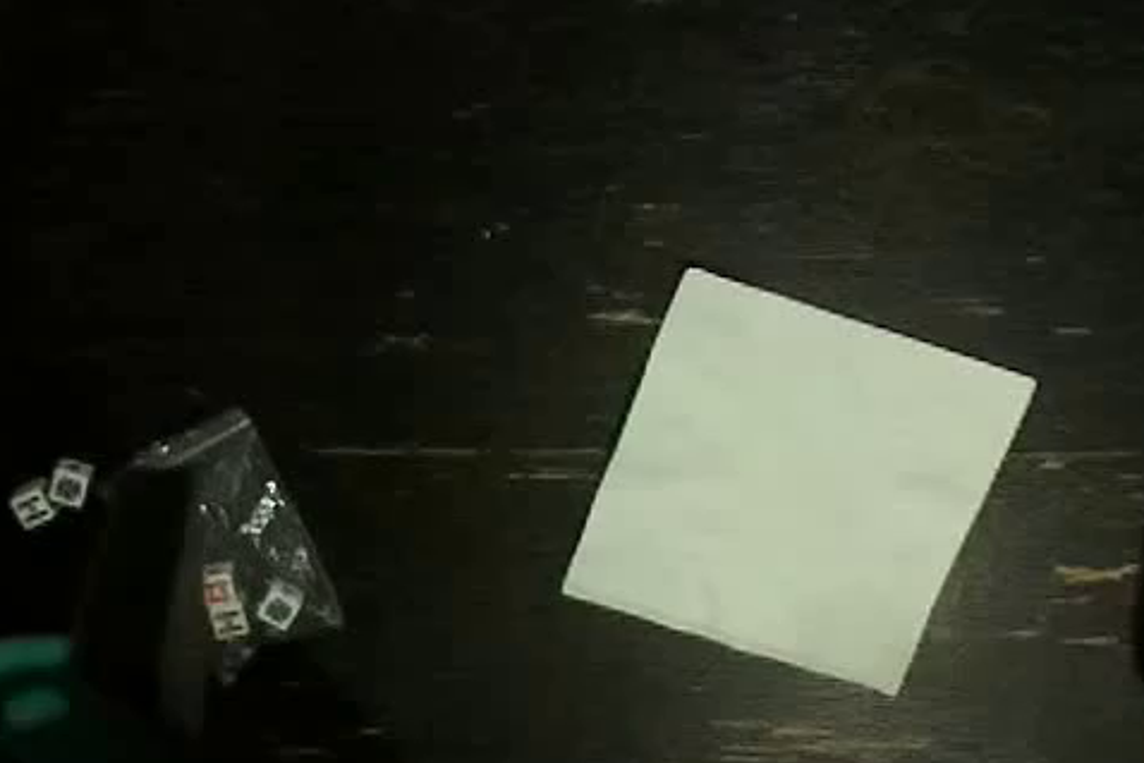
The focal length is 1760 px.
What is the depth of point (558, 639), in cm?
82.4
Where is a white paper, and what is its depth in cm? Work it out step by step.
Pixel: (810, 446)
Opposite edges: (623, 428), (961, 541)
Size in pixels = sqrt((961 - 623)**2 + (541 - 428)**2) = 356 px
Physical size ~ 16.0 cm
Distance from the camera = focal length * physical size / size in pixels = 1760 * 16.0 / 356 = 79.1 cm
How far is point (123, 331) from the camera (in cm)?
81.0
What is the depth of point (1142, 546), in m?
0.781
